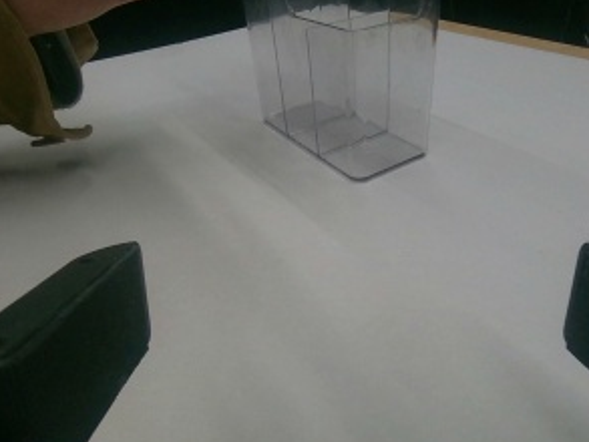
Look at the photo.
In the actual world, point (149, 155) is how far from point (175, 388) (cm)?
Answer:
20.2 centimeters
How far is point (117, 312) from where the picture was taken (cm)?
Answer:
6.9 centimeters
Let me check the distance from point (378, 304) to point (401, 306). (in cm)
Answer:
0.9 centimeters
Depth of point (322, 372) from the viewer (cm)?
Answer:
15.8 centimeters
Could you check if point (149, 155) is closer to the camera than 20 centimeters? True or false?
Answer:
false
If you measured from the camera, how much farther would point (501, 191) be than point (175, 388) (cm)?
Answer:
8.4 centimeters
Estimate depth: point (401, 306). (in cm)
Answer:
18.1 centimeters
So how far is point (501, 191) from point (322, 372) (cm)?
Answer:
15.4 centimeters
